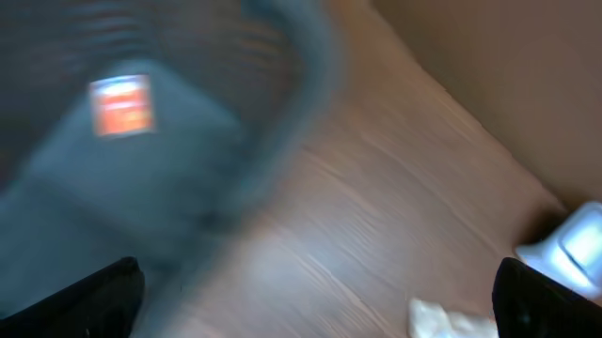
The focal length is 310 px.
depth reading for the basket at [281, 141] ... 47.9 centimeters
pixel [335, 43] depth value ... 52.5 centimeters
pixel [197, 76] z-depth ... 44.2 centimeters
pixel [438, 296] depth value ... 48.4 centimeters
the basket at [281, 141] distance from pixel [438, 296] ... 35.1 centimeters
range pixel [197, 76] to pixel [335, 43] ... 24.0 centimeters
